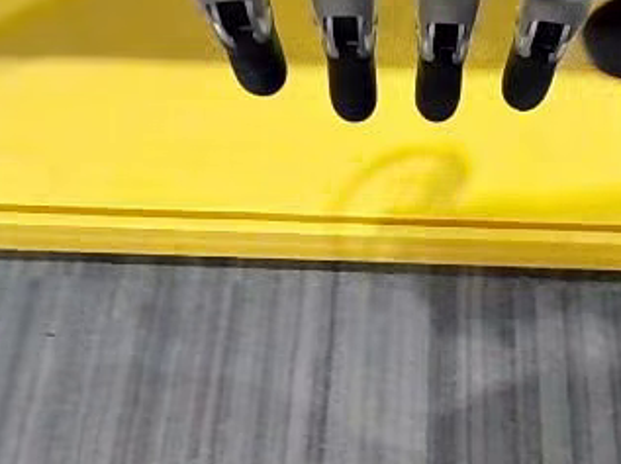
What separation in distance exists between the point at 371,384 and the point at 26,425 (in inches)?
13.85

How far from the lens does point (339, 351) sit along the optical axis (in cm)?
62.5

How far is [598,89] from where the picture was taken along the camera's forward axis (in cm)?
42.8

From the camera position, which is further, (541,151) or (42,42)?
(42,42)

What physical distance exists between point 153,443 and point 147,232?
10.27 inches

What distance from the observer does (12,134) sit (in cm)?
52.7

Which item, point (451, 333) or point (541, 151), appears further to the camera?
point (451, 333)

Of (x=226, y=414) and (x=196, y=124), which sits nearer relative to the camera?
(x=196, y=124)

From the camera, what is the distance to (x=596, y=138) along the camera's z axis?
416 mm

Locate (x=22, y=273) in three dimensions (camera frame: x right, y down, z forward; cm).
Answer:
(-31.2, 4.5, 74.2)

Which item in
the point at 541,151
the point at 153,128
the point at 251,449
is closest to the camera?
the point at 541,151

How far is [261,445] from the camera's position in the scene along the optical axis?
614 millimetres

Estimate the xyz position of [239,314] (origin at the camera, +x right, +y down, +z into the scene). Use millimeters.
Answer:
(-71, 86, 665)

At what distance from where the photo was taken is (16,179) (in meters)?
0.516

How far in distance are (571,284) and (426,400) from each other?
0.608ft

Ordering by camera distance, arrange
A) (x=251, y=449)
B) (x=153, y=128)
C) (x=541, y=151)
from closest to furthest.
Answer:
(x=541, y=151)
(x=153, y=128)
(x=251, y=449)

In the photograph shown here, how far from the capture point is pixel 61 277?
72.9cm

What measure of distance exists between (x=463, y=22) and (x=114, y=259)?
24.76 inches

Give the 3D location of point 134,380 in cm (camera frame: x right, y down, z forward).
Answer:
(-17.6, 15.2, 66.7)

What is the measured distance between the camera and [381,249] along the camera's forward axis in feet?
1.487

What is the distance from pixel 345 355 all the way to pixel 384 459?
10.6cm

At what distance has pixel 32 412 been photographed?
0.680m

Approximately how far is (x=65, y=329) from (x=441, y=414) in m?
0.408
